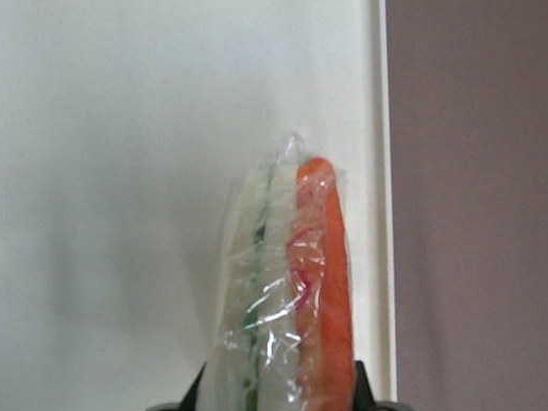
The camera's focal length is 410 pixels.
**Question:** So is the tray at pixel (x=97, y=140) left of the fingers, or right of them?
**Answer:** Left for the tray at pixel (x=97, y=140).

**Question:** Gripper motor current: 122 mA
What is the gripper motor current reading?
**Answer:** 122 mA

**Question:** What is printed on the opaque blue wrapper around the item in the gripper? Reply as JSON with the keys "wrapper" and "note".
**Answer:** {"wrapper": "clear plastic", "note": "The wrapper is transparent rather than opaque blue, and no printing can be made out on it."}

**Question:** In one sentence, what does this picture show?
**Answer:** A clear-wrapped item that looks like a sandwich, with white, green and orange-red parts, is seen close up over a white surface with the dark tips of a gripper at the bottom edge.

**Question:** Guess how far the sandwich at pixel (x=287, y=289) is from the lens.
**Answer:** I'd estimate 13.1 centimetres.

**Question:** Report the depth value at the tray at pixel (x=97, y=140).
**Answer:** The tray at pixel (x=97, y=140) sits about 19.6 centimetres away.

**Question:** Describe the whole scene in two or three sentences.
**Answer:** A white, flat surface with a raised rim fills most of the view, and a plain mauve-brown surface lies to its right. In the lower middle is an item in shiny clear plastic, with pale, green and orange-red layers. Dark gripper tips show on either side of it at the bottom of the frame.

